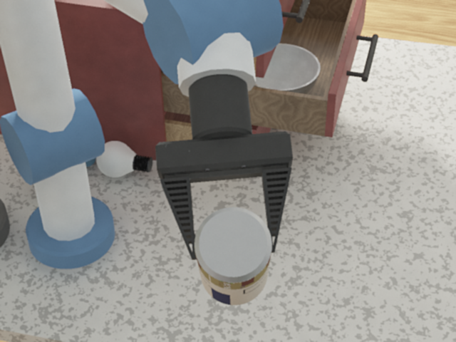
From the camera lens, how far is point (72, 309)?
1.199m

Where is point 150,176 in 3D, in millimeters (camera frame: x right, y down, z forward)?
(-125, 9, 1400)

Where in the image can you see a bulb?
[122,160]

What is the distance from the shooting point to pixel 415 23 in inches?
118.69

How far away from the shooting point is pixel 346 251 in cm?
127.4

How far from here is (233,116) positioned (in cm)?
80.8

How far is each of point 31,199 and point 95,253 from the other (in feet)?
0.585

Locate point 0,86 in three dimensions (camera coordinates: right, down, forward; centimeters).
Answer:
(-37.0, -13.7, 140.9)

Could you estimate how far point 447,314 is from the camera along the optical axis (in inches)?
46.65

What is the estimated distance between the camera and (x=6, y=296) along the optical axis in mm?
1218

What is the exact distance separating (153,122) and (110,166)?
96 mm

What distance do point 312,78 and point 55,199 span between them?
0.454 meters

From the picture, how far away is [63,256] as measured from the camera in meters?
1.231

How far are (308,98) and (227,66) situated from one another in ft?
1.568

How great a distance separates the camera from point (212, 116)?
2.647 feet

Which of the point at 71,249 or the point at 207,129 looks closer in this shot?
the point at 207,129

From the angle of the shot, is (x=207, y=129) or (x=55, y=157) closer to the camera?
(x=207, y=129)

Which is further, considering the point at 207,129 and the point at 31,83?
the point at 31,83
